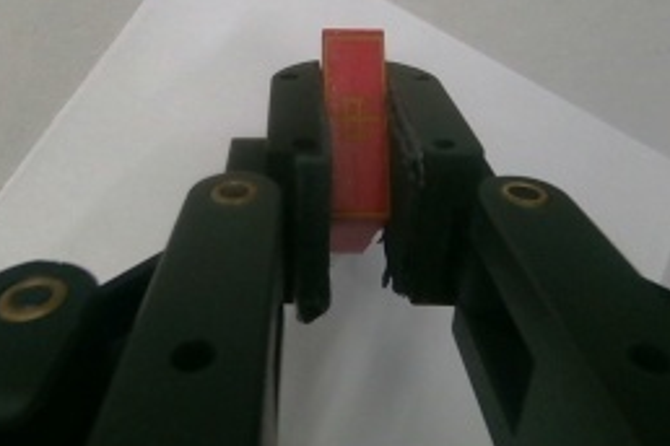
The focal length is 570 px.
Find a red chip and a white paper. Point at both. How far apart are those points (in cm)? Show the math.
Red chip: at (351, 58), depth: about 10.8 cm
White paper: at (237, 9), depth: about 14.7 cm
Offset in the image plane: about 3.4 cm
Depth offset = 14.7 - 10.8 = 3.9 cm
Straight-line distance = sqrt(offset in the image plane^2 + depth offset^2) = sqrt(3.4^2 + 3.9^2) = 5.2 cm
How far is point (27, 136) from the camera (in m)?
0.134
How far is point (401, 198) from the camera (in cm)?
9.2
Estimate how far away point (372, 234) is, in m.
0.107
